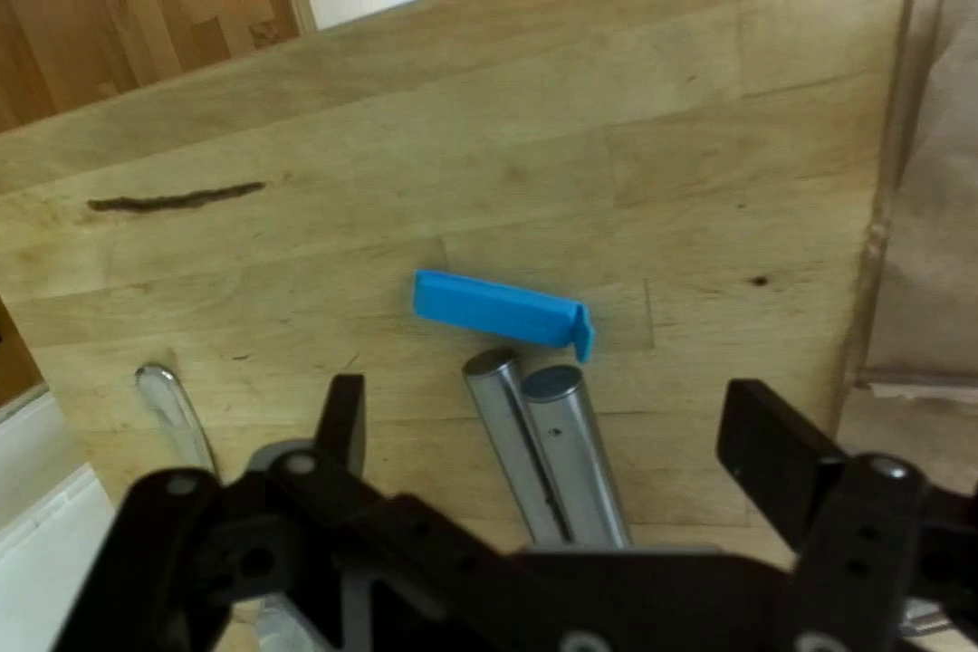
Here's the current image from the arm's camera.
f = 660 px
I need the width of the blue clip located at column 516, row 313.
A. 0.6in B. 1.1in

A.

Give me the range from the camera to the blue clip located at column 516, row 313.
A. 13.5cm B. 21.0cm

B.

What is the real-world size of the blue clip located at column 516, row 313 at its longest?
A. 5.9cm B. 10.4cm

A.

